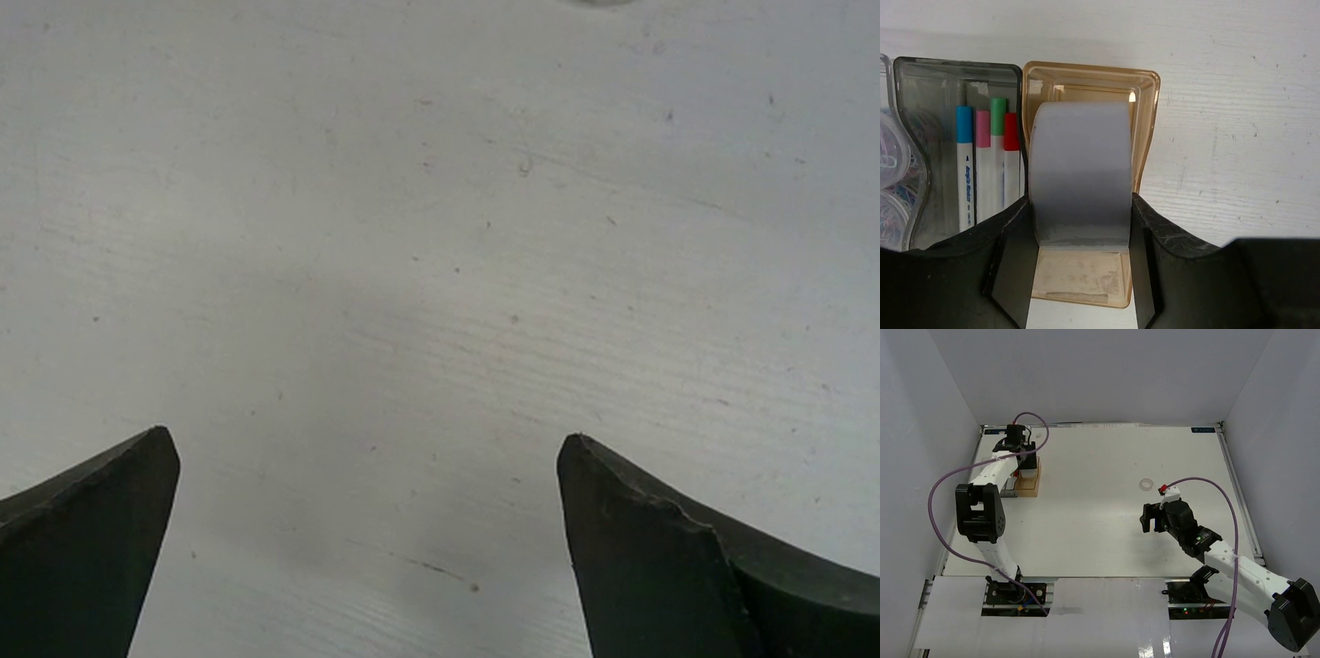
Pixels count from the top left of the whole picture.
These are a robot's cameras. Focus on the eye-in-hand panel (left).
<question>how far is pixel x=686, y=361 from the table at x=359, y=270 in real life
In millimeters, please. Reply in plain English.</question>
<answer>Pixel x=686, y=361 lies at a distance from the table at x=359, y=270 of about 105 millimeters.</answer>
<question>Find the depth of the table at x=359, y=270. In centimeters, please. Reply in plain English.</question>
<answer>The table at x=359, y=270 lies at roughly 23 centimeters from the camera.</answer>
